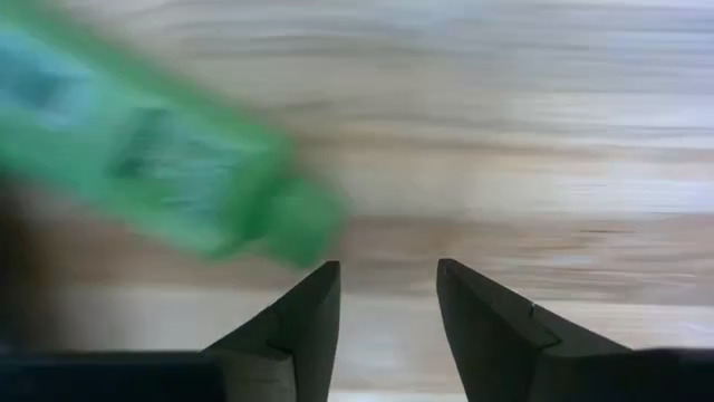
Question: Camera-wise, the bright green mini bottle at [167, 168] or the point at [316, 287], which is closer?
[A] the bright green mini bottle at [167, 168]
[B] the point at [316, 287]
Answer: B

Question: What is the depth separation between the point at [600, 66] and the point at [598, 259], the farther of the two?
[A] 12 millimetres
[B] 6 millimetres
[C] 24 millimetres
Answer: C

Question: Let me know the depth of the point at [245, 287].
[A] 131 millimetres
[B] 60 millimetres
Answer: A

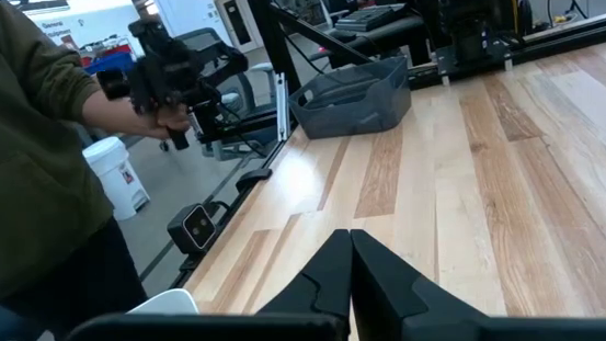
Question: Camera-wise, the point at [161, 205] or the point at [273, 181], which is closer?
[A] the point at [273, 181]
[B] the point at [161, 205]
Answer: A

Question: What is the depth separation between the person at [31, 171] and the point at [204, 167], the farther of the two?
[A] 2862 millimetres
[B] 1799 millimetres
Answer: A

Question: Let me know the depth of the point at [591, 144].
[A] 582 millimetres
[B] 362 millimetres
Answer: B

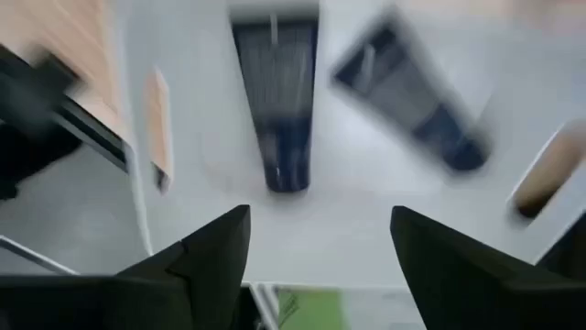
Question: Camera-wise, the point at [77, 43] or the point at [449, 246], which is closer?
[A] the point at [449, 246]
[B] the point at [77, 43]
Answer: A

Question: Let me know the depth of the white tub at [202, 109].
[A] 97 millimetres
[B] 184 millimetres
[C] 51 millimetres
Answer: B

